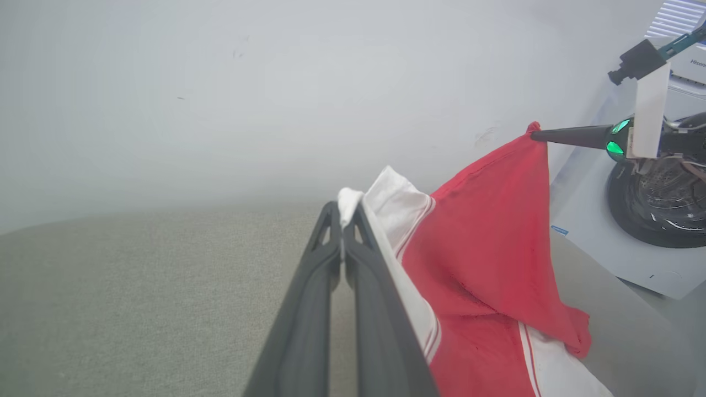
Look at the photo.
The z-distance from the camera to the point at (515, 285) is 35.6 cm.
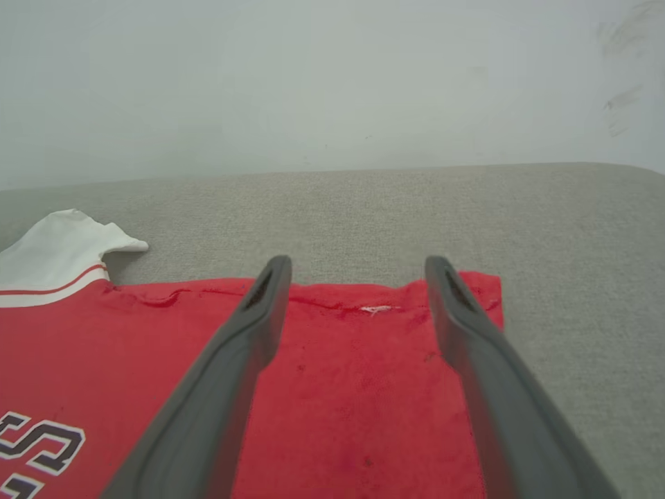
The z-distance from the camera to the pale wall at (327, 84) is 50.5 cm.
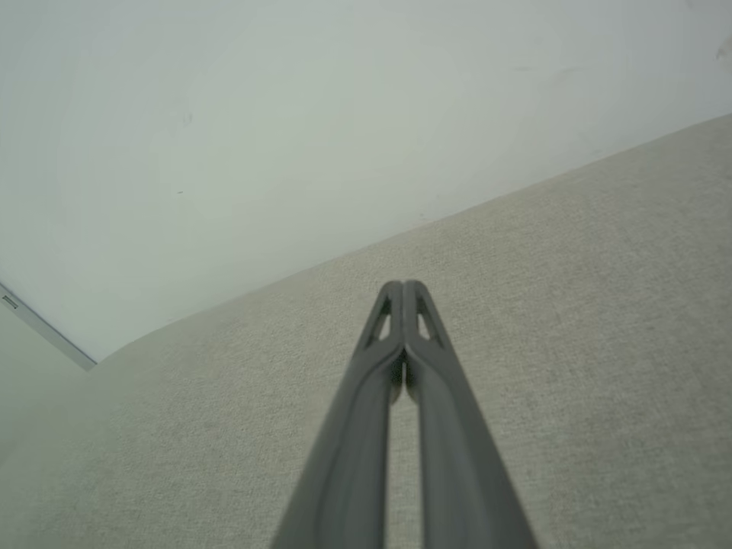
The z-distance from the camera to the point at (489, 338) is 25.1 cm.
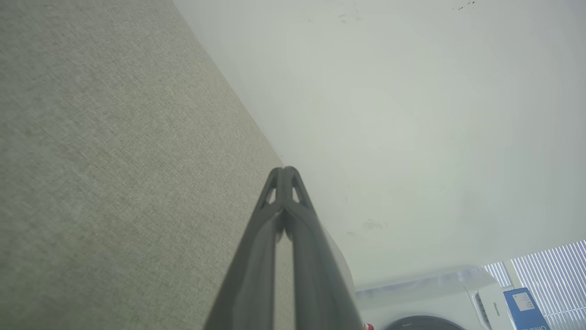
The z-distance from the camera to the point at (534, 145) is 66.7 cm.
